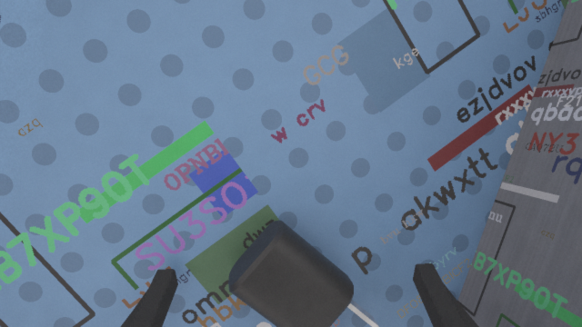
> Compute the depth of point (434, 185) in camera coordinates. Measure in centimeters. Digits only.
11.8
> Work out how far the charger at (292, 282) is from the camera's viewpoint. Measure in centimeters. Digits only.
9.7
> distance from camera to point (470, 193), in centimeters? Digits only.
12.1
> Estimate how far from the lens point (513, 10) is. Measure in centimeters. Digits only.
11.5
